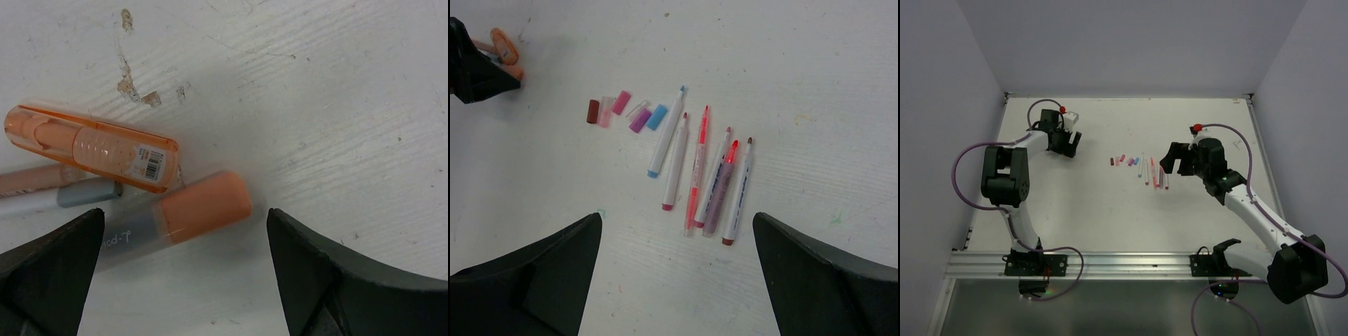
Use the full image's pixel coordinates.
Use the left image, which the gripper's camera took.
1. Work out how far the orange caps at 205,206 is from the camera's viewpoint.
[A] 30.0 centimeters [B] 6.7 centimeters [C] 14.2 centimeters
[C]
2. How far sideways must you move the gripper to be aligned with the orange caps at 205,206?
0.8 centimeters right
